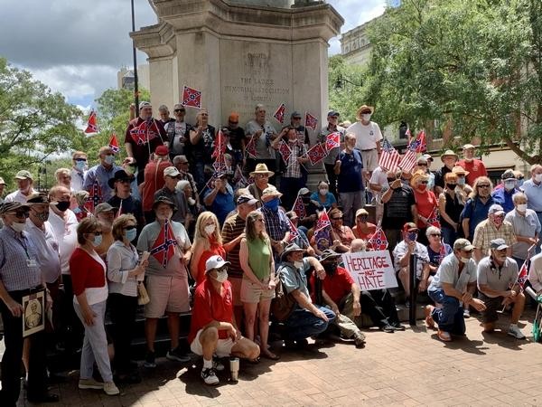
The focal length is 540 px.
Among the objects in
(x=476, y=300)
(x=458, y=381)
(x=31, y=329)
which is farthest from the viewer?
(x=476, y=300)

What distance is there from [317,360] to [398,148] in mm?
35473

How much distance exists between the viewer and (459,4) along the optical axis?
21.5 m

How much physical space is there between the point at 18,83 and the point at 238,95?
30.6 m

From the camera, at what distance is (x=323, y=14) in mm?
10977

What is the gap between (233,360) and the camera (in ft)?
20.5

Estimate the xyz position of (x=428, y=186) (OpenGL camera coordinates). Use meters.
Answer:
(3.15, 0.33, -10.79)

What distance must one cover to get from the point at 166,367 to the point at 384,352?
9.58 ft

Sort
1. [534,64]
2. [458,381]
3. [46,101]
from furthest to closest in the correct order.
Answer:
1. [46,101]
2. [534,64]
3. [458,381]

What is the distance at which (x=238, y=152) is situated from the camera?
10.0 m

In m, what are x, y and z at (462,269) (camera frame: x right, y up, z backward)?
(2.94, -1.01, -8.32)

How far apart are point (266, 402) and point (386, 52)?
76.2ft

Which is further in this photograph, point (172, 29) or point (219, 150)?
point (172, 29)

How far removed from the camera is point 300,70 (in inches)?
442

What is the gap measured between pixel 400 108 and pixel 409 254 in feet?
55.4

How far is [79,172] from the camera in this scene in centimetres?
902

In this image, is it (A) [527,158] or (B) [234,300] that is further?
(A) [527,158]

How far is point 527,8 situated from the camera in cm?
1892

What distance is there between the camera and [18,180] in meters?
8.19

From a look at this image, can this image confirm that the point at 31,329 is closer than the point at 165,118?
Yes

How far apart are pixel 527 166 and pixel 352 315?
76.9 ft

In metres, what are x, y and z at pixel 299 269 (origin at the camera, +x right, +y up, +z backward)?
(0.39, -0.91, -7.48)

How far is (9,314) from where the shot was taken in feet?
17.1
